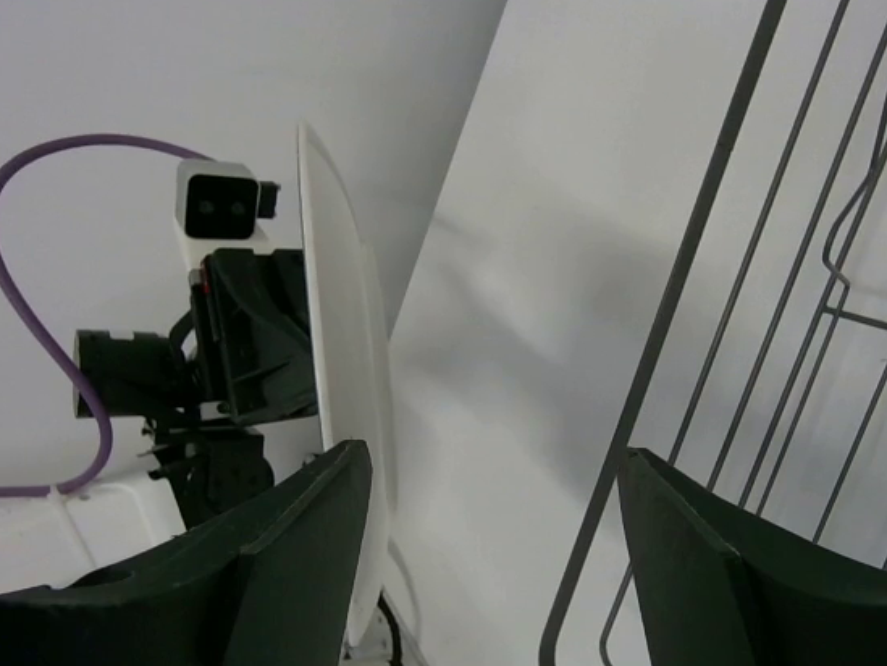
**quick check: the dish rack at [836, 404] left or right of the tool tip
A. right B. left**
A.

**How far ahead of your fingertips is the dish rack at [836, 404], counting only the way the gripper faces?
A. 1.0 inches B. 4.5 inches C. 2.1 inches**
B.

